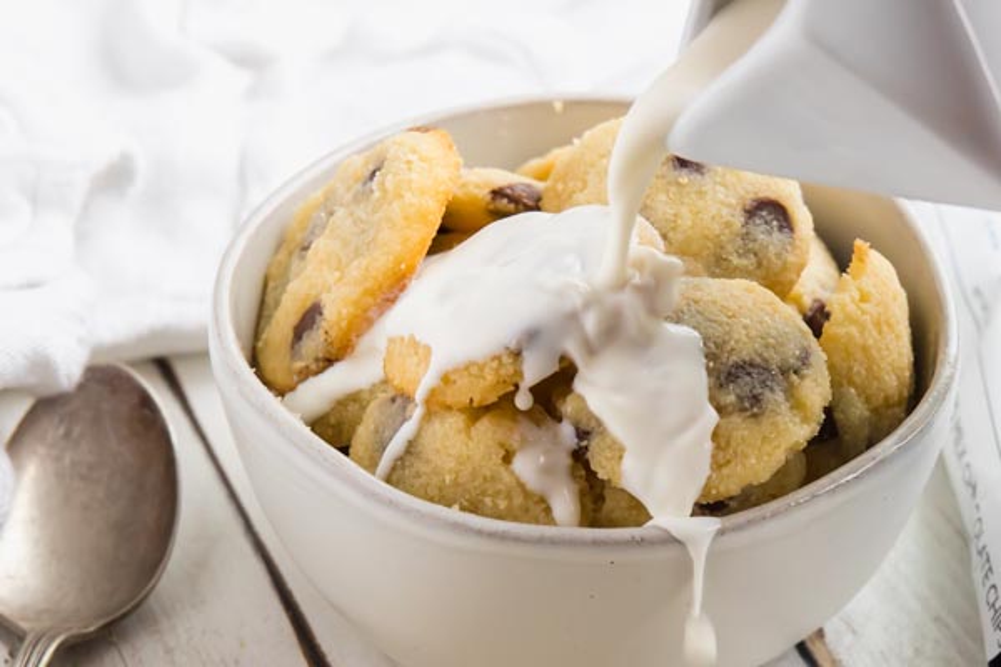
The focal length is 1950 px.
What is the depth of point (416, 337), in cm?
31.6
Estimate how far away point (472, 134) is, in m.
0.392
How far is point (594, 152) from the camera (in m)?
0.350
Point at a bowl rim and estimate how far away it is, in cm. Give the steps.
Pixel: (514, 531)
Opposite edges: (214, 346), (920, 431)
Span in the image = sqrt((920 - 214)^2 + (431 - 346)^2) = 711 px
True span: about 11.0 cm
Distance = focal length * true span / span in the image = 1950 * 11.0 / 711 = 30.2 cm
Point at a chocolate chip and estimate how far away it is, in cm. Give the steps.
Pixel: (751, 384)
Opposite edges: (719, 377), (783, 389)
Span in the image = sqrt((783 - 719)^2 + (389 - 377)^2) = 65 px
True span: about 1.0 cm
Distance = focal length * true span / span in the image = 1950 * 1.0 / 65 = 30.0 cm
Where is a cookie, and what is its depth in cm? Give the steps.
Pixel: (699, 212)
Opposite edges: (556, 162), (806, 249)
Span in the image = sqrt((806 - 556)^2 + (249 - 162)^2) = 265 px
True span: about 4.6 cm
Distance = focal length * true span / span in the image = 1950 * 4.6 / 265 = 33.8 cm
